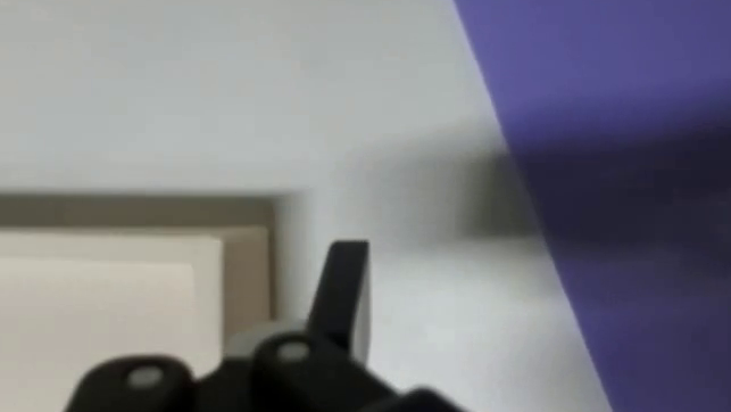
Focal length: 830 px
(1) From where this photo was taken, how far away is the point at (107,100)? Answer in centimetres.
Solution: 22.8 centimeters
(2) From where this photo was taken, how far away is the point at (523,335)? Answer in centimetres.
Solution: 19.9 centimeters
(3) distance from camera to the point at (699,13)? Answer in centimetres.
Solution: 18.0 centimeters
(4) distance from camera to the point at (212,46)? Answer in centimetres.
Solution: 21.7 centimeters
